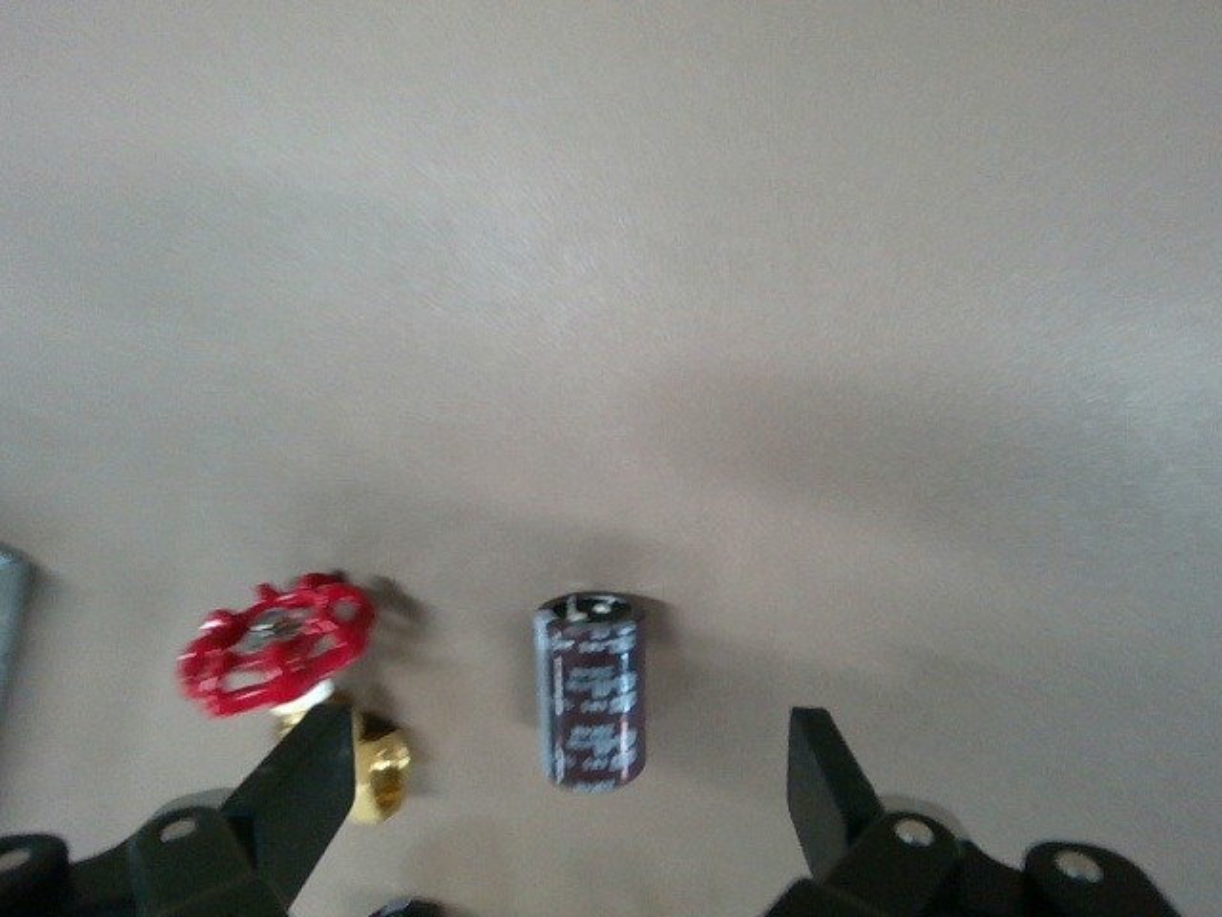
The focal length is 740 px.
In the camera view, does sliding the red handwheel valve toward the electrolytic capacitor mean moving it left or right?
right
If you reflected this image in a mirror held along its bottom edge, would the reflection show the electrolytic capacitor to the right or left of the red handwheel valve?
right
